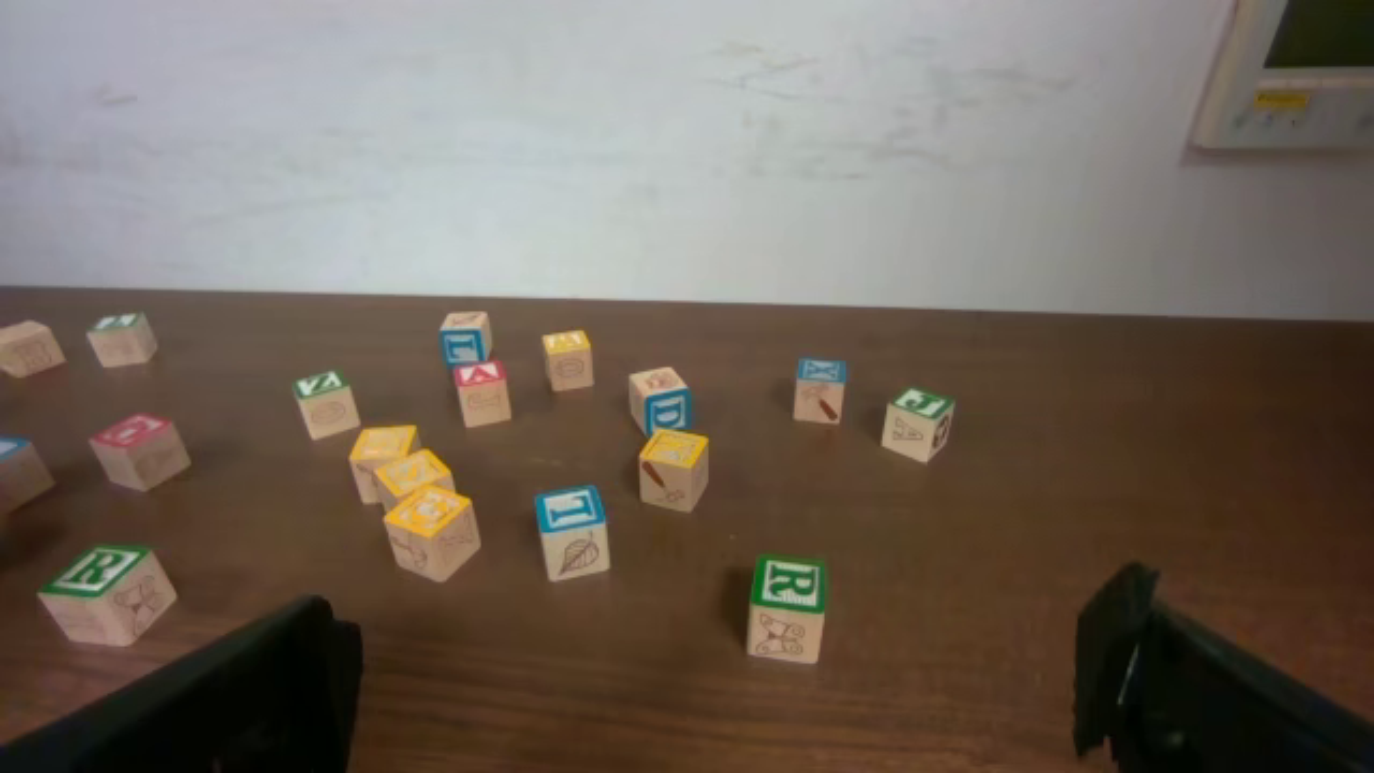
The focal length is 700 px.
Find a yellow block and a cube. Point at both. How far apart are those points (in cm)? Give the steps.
Yellow block: at (675, 447), depth ~ 38.1 cm
Cube: at (140, 451), depth ~ 39.6 cm
Difference across the image ~ 30.7 cm
Depth difference = 39.6 - 38.1 = 1.5 cm
Straight-line distance = sqrt(difference across the image**2 + depth difference**2) = sqrt(30.7**2 + 1.5**2) = 30.7 cm
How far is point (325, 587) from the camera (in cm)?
33.6
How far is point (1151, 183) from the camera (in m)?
0.580
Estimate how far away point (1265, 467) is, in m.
0.421
